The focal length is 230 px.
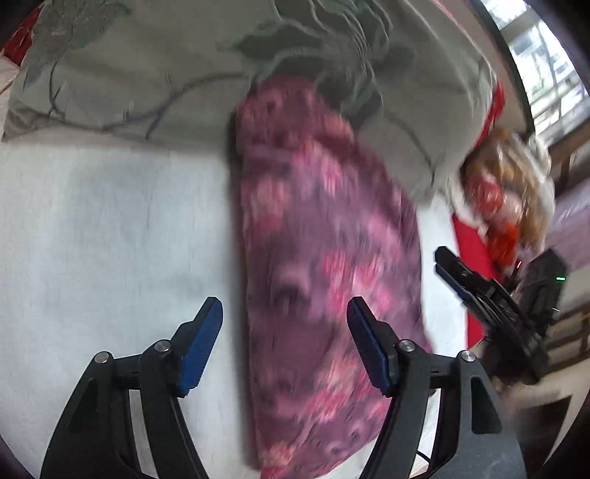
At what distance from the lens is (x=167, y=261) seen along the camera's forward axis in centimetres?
16.8

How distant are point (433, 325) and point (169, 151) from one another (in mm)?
465

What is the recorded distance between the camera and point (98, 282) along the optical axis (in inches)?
5.26

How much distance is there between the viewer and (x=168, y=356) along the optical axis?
0.064 metres

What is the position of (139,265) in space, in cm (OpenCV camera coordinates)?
(-12.1, 1.9, 15.5)

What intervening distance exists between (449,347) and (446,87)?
46.4 cm

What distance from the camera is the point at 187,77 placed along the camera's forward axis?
16.3 centimetres

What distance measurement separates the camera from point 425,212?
1.346 feet

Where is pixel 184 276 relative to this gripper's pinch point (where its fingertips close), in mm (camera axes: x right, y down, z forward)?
(-85, -6, 42)

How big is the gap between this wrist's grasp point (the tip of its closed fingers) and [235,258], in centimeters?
8.4

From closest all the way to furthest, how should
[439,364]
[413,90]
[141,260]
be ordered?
[439,364]
[141,260]
[413,90]

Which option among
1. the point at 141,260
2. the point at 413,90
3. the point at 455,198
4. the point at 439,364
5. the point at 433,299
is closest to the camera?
the point at 439,364

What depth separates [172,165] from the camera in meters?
0.190

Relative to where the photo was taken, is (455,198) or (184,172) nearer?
(184,172)

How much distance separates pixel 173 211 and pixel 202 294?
77 millimetres

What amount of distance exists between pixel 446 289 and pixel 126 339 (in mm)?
508

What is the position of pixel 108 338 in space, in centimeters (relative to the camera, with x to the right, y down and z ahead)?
(-14.5, 7.8, 12.7)

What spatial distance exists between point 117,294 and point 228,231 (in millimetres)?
115

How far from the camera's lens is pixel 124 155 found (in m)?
0.173

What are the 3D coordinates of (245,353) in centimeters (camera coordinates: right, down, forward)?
(-3.5, 9.4, 17.1)

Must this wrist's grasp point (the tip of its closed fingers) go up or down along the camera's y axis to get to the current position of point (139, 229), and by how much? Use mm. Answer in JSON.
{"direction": "up", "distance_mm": 46}

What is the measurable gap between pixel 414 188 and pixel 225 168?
0.322 meters

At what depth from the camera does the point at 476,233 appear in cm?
59.0

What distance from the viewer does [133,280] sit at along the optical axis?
0.150 meters

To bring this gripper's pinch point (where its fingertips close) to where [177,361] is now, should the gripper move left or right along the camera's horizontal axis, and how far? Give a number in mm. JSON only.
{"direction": "left", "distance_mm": 38}

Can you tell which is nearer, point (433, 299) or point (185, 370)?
point (185, 370)
